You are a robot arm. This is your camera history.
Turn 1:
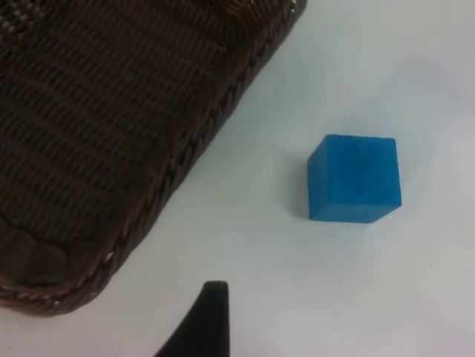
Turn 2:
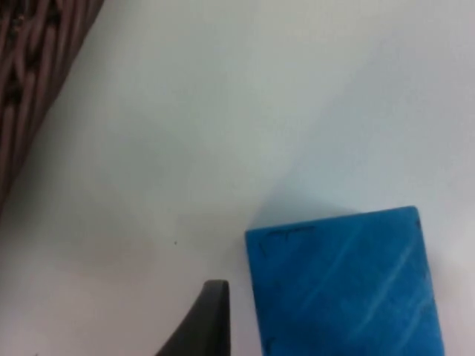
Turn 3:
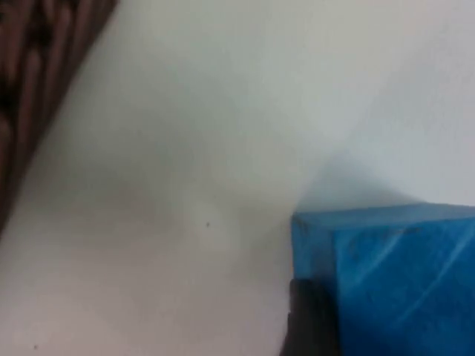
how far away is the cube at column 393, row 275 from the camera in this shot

around 0.100 m

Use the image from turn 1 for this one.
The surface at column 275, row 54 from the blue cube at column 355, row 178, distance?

around 0.140 m

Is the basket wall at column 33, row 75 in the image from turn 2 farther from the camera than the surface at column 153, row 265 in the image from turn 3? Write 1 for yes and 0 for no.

0

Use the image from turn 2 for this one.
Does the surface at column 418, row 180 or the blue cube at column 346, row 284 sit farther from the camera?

the surface at column 418, row 180

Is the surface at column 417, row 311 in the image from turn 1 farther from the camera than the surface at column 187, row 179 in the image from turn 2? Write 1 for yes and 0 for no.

1

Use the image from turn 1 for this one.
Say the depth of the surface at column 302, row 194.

around 0.343 m

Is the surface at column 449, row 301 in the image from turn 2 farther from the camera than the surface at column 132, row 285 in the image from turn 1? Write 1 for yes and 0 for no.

0

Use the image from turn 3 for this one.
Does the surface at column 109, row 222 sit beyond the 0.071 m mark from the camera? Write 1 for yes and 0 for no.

1

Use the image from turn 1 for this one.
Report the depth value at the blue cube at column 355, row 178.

around 0.301 m

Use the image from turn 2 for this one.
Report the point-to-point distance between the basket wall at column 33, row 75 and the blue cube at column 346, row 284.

around 0.100 m

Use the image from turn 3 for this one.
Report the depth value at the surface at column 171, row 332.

around 0.141 m

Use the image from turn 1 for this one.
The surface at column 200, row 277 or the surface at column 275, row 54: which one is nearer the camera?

the surface at column 200, row 277

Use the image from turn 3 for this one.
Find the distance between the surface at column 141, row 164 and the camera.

around 0.141 m

